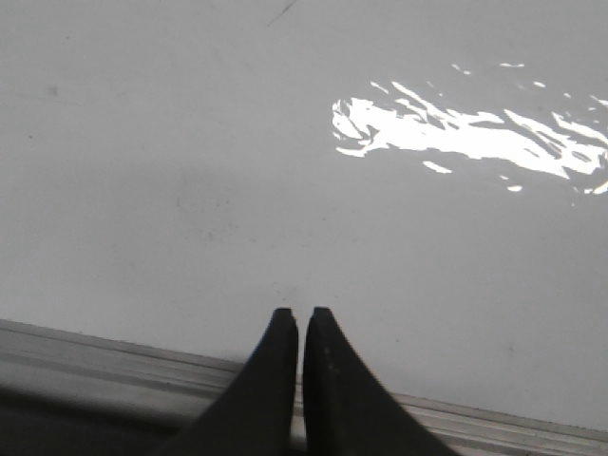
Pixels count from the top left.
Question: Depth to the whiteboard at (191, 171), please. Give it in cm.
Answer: 15.6

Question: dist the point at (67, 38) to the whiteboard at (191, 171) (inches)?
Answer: 2.6

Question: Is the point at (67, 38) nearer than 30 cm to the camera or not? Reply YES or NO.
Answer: YES

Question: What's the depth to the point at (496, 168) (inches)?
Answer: 6.4

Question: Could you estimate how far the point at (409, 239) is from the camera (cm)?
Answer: 15.4

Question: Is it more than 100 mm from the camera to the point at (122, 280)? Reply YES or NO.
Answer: YES

